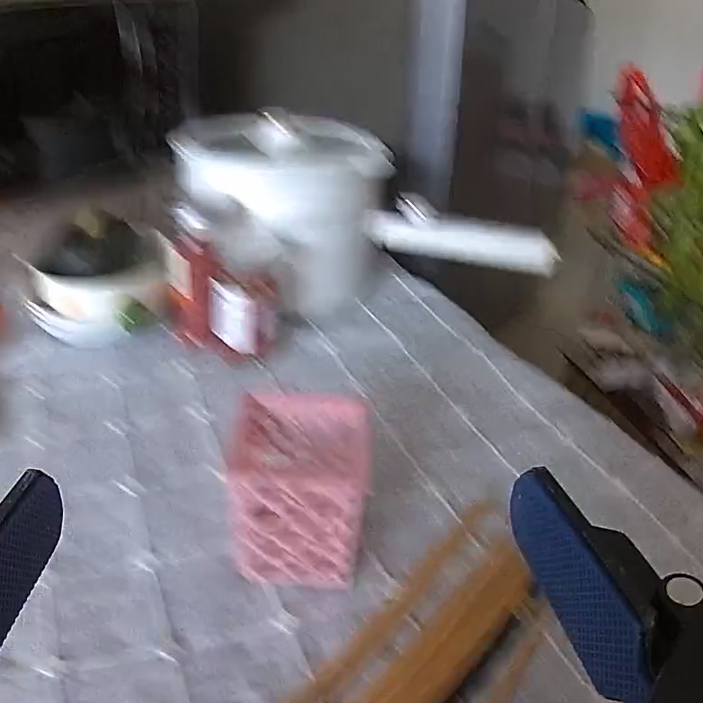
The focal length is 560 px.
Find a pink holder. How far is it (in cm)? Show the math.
Location: (300, 490)
Edge pixels: (226, 484), (370, 494)
Apparent size = sqrt((370 - 226)^2 + (494 - 484)^2) = 144 px
Actual size ≈ 7.6 cm
Depth = focal length * actual size / apparent size = 560 * 7.6 / 144 = 29.6 cm
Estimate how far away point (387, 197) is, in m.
0.790
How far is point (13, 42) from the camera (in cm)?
52.1
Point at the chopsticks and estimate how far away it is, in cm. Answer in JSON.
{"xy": [395, 671], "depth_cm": 26.1}
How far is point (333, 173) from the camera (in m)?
0.525
